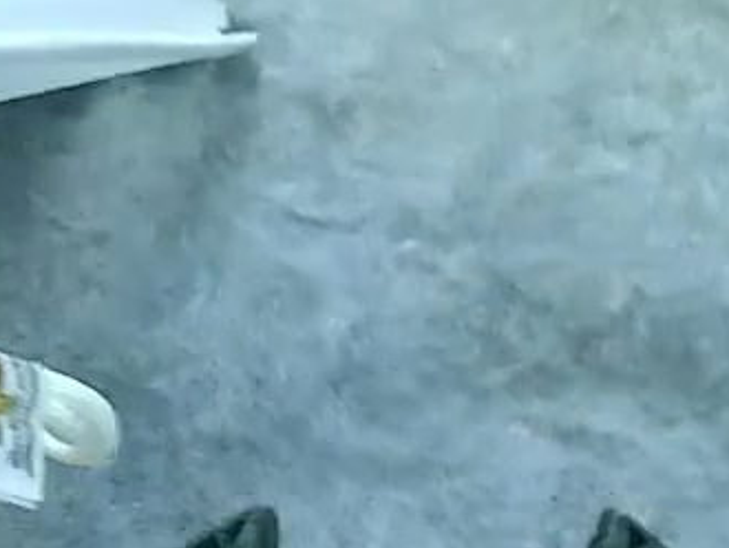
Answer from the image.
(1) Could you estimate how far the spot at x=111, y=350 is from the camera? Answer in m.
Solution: It's roughly 0.260 m from the lens.
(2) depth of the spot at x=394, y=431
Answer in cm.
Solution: 23.4 cm from the camera.
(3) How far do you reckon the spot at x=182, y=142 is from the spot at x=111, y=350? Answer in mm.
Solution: Somewhere around 61 mm.
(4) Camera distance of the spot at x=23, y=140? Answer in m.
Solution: Depth: 0.292 m.
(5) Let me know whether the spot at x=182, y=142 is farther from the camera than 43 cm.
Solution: No.
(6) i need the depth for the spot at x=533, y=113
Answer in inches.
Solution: Maybe 10.0 in.
